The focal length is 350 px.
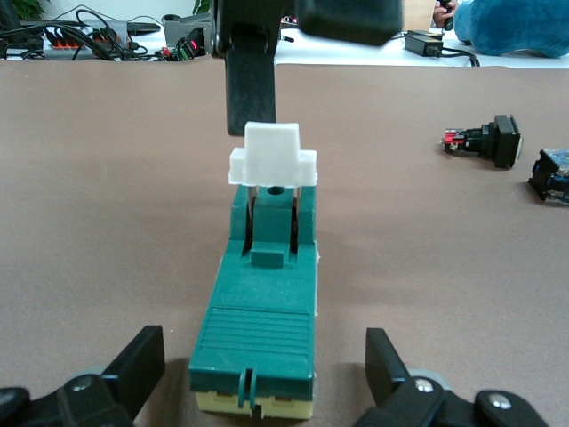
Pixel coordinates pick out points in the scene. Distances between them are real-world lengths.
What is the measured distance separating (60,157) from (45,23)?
64.4 centimetres

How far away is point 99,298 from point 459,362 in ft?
0.588

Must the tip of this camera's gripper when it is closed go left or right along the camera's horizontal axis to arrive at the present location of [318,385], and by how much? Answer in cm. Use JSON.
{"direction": "right", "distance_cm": 2.4}

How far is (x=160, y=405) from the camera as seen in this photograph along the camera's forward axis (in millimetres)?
136

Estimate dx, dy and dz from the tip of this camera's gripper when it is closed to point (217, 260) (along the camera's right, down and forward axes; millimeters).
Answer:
(-31, -37, 41)

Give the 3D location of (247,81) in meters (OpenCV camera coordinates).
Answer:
(-0.020, -0.068, 0.171)

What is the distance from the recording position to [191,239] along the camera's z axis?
8.70 inches

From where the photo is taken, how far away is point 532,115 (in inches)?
16.99

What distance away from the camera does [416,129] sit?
38.5 centimetres

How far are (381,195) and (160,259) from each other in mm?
168

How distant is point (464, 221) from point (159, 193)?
226 millimetres

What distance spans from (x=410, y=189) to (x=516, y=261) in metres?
0.094

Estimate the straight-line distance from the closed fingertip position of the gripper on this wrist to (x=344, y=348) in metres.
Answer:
0.037

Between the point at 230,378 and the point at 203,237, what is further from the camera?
the point at 203,237

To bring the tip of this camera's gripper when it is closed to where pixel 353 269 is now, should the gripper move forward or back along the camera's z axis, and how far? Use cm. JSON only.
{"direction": "forward", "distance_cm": 3.7}

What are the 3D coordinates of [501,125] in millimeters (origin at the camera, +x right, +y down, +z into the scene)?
(193, -82, 307)

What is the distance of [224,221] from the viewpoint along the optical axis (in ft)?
0.777

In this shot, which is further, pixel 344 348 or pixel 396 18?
pixel 344 348

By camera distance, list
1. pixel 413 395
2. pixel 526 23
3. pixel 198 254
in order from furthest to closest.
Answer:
pixel 526 23 > pixel 198 254 > pixel 413 395

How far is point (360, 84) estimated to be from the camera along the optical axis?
53.6cm

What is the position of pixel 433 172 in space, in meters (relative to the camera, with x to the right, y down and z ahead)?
(0.128, -0.040, 0.301)

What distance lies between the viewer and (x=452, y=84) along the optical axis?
21.58 inches

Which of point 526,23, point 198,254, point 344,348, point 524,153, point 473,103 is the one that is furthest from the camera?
point 526,23

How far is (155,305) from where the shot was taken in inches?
6.96

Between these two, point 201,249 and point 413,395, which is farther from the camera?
point 201,249

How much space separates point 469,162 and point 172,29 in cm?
71.8

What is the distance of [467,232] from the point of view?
23.2 cm
